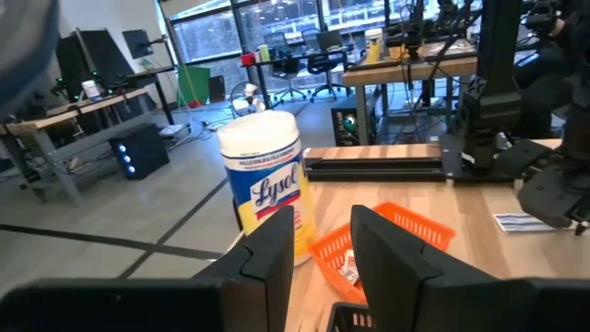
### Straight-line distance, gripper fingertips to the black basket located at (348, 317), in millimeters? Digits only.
241

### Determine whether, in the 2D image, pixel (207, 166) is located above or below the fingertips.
Above.

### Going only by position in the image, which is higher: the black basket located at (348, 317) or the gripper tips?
The gripper tips.

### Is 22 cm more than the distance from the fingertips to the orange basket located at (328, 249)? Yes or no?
No.

